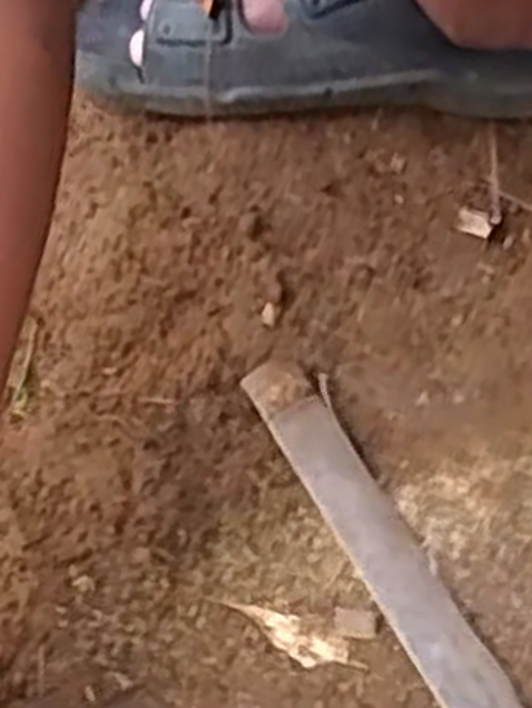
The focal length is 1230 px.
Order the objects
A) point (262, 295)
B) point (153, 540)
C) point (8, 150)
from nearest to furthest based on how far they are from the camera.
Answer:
point (8, 150) < point (153, 540) < point (262, 295)

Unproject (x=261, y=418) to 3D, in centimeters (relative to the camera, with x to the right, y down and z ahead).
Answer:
(-0.2, 2.8, 53.9)

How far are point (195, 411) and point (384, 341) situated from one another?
9.6 centimetres

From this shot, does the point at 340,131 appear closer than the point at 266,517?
No

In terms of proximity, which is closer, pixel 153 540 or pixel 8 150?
pixel 8 150

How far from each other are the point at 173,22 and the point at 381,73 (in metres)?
0.11

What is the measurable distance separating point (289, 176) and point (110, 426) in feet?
0.56

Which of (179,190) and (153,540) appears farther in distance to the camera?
(179,190)

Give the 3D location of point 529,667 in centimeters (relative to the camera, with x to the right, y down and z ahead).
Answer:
(10.1, 12.1, 47.7)

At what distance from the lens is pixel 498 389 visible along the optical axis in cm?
55.6

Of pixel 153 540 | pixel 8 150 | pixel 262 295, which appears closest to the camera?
pixel 8 150

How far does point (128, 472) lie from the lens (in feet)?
1.68

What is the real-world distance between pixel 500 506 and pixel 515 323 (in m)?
0.10

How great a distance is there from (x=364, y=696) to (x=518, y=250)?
9.49 inches

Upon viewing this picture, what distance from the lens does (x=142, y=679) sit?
18.56 inches

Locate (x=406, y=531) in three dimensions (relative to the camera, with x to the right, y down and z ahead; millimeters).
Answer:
(57, 73, 506)

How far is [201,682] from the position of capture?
1.544 feet

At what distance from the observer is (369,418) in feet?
1.78

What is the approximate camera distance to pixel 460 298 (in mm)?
588

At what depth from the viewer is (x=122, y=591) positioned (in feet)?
1.60

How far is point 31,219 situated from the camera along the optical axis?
390 mm

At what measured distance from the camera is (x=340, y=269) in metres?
0.59

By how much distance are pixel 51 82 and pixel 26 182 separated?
1.38 inches
